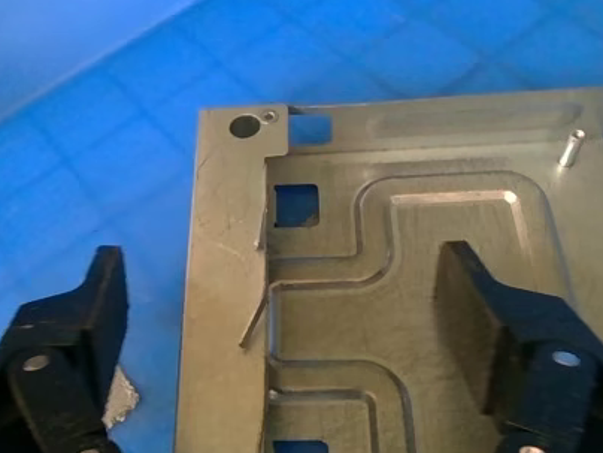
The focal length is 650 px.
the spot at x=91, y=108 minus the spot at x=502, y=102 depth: 4.2 centimetres
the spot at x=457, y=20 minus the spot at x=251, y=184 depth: 6.7 centimetres
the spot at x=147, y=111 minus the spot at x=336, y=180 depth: 3.9 centimetres
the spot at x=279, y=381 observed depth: 16.9 centimetres
